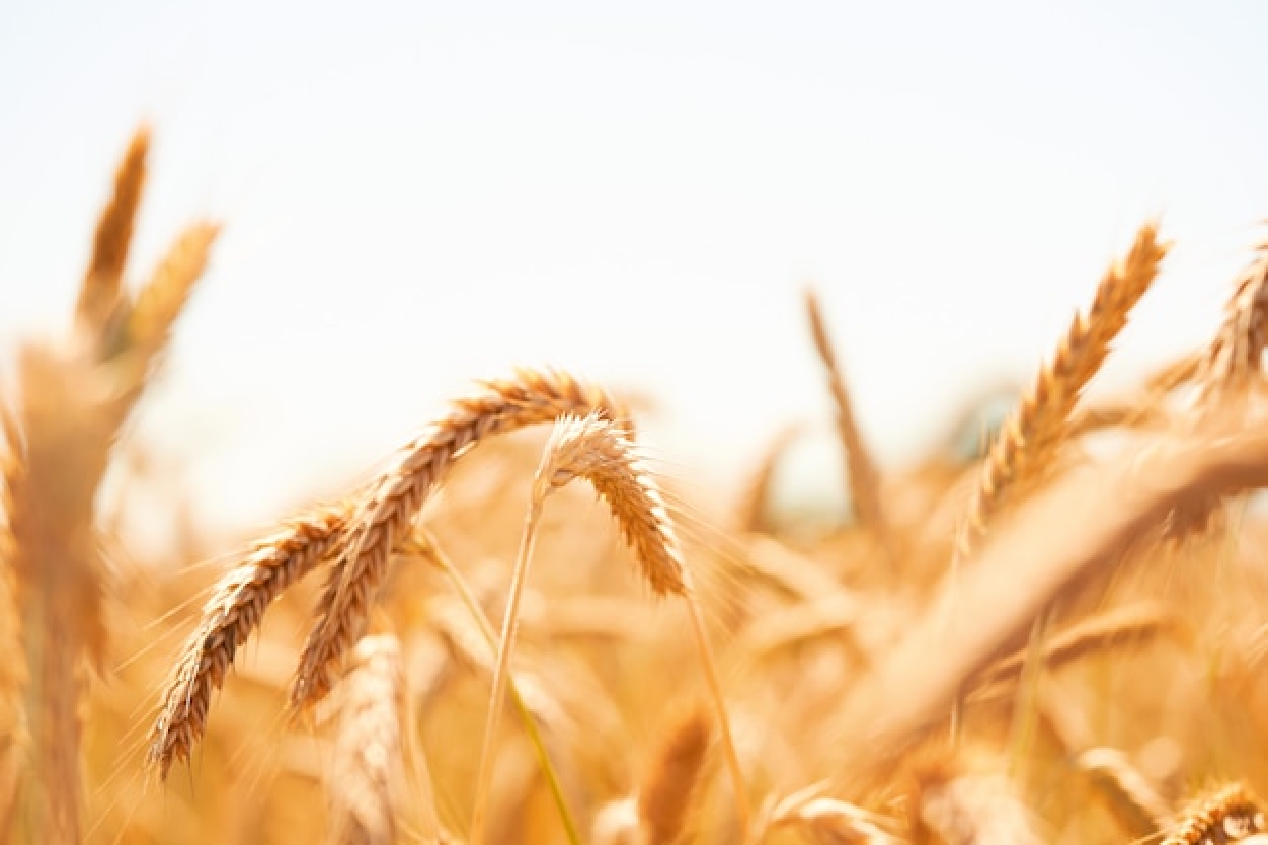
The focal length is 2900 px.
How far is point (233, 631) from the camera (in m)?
0.624
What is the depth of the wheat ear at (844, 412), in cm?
85.7
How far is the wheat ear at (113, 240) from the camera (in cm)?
77.2
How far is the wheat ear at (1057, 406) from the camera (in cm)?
70.1
